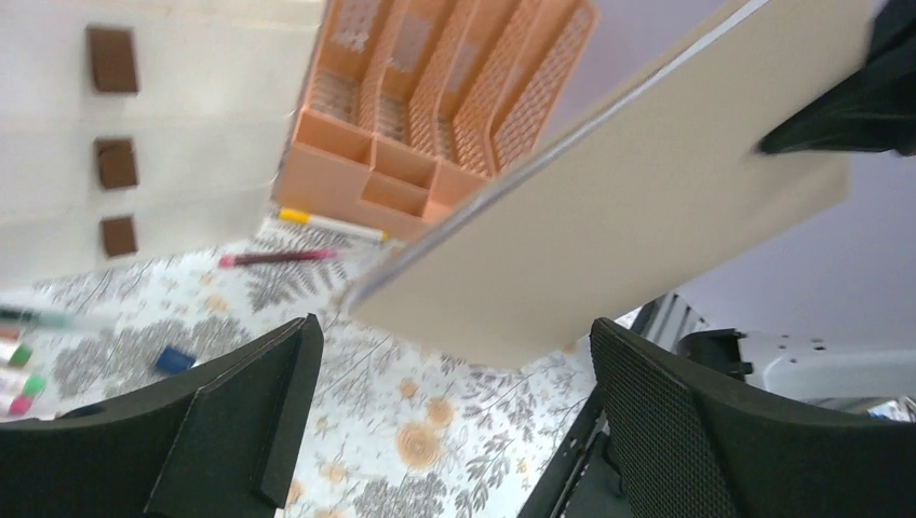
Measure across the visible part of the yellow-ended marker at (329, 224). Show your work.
True size ~ 12.2 cm
Endpoints: (279, 212), (387, 238)
Size in pixels = sqrt((387 - 279)**2 + (238 - 212)**2) = 111 px
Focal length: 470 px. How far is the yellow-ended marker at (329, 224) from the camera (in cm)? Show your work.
Distance = focal length * true size / size in pixels = 470 * 12.2 / 111 = 51.7 cm
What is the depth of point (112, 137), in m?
0.29
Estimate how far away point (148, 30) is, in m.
0.26
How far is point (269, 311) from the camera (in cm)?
43.0
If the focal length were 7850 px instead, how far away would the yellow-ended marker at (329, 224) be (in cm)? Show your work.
Distance = focal length * true size / size in pixels = 7850 * 12.2 / 111 = 862.8 cm
